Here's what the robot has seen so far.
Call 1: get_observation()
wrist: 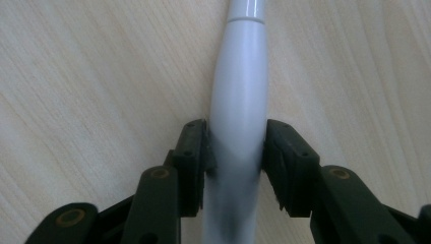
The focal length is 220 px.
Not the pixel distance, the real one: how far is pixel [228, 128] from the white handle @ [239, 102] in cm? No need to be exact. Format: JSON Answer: {"value_cm": 1}
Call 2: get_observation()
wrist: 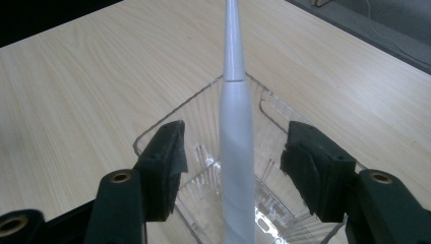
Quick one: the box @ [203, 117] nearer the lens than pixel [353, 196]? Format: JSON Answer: {"value": false}
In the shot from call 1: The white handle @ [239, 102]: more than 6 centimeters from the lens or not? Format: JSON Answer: {"value": true}
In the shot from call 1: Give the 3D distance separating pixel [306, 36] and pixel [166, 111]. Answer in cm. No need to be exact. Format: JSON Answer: {"value_cm": 8}
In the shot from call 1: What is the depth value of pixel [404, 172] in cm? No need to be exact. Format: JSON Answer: {"value_cm": 13}
